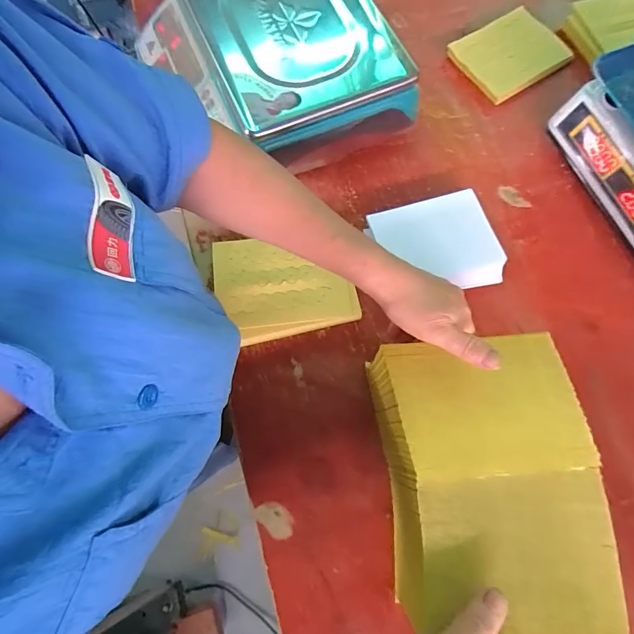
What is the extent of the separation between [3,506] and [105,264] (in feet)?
0.417

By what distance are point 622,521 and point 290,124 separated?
1.922 feet

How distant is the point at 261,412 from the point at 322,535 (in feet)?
0.486

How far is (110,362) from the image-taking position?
0.734ft

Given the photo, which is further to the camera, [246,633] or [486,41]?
[246,633]

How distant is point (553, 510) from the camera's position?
0.327 m

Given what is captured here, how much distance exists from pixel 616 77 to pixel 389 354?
0.473 metres

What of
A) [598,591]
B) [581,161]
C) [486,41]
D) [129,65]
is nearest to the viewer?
[129,65]

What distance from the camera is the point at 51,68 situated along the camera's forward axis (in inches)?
8.28

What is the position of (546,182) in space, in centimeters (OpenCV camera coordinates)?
(32.7, -19.1, 55.2)

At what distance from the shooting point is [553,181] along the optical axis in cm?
55.5

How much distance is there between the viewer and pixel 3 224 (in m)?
0.179

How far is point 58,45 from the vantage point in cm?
22.2

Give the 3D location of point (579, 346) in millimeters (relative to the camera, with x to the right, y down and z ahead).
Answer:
(336, 37, 498)

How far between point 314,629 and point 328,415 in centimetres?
21.3

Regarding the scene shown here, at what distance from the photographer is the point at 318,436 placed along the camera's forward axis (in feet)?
1.473

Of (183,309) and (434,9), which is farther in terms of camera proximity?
(434,9)

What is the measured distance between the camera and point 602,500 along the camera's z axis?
0.329 meters

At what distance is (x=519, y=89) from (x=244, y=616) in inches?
56.21

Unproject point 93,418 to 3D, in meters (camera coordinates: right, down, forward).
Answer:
(-0.125, 0.057, 0.217)

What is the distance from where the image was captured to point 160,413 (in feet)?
0.864

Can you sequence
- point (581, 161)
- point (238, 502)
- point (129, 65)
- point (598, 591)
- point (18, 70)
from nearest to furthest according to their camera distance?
point (18, 70) < point (129, 65) < point (598, 591) < point (581, 161) < point (238, 502)

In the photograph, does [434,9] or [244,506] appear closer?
[434,9]
